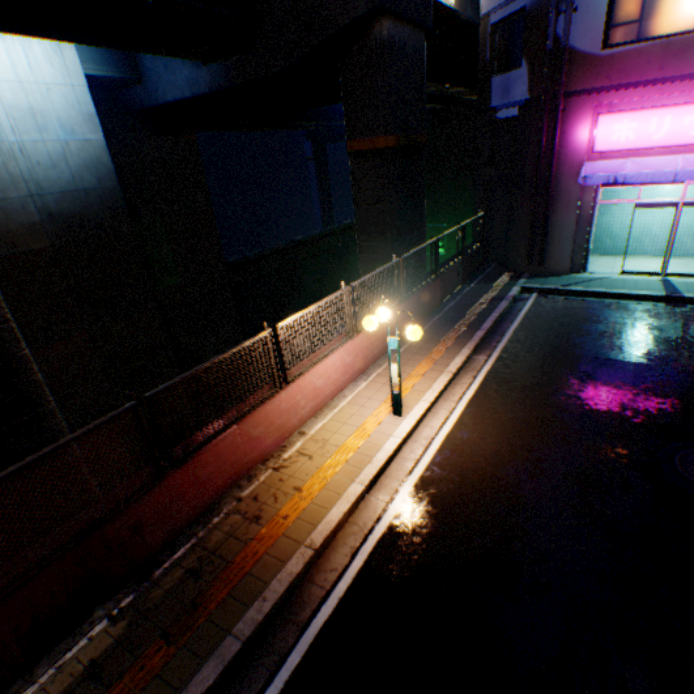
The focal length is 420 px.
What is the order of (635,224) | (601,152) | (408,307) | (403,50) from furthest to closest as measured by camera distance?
(635,224) > (601,152) > (403,50) > (408,307)

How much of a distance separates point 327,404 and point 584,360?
251 inches

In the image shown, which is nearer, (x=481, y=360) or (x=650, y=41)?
(x=481, y=360)

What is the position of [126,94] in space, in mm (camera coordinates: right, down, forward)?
(-8424, -9571, 16973)

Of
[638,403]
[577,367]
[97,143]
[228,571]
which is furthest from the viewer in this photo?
[97,143]

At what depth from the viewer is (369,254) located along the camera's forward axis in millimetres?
14685

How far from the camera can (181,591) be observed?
204 inches

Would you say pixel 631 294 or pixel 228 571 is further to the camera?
pixel 631 294

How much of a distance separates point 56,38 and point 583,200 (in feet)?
52.2

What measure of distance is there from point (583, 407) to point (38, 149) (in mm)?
16997

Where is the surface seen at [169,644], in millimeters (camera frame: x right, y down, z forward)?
(-2001, 3386, 4546)

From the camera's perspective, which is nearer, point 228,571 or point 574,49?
point 228,571

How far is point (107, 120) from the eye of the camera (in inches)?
687

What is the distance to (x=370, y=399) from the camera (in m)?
9.00

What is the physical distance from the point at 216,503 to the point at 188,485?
2.24 ft

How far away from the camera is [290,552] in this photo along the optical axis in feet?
18.2

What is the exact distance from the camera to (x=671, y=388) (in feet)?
28.0

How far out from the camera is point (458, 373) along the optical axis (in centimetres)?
1001

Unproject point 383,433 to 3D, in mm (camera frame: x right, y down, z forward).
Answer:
(713, 1669, 7820)

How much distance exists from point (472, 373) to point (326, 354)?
375 cm

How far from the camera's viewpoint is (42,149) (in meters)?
13.8

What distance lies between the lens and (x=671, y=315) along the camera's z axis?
11.9m

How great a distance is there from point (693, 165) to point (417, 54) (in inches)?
352
